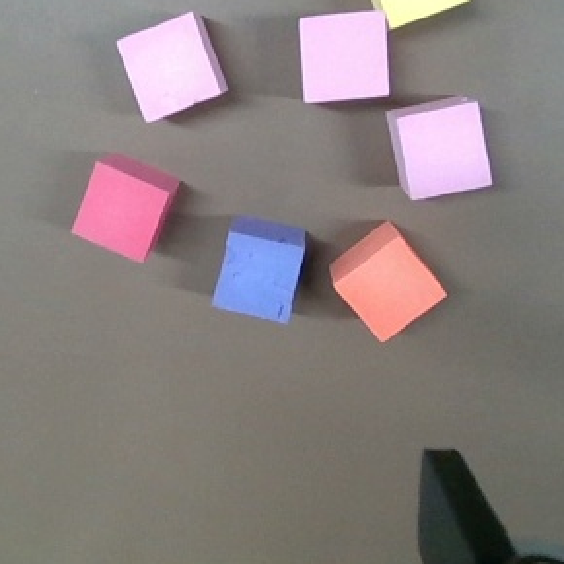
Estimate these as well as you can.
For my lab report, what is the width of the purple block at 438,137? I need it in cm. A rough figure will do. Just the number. 6
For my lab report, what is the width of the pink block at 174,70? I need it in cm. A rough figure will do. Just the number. 6
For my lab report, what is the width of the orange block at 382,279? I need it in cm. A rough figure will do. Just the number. 6
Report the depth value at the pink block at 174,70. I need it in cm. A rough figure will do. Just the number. 54
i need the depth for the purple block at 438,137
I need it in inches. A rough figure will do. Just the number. 21
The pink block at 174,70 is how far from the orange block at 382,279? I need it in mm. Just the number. 216
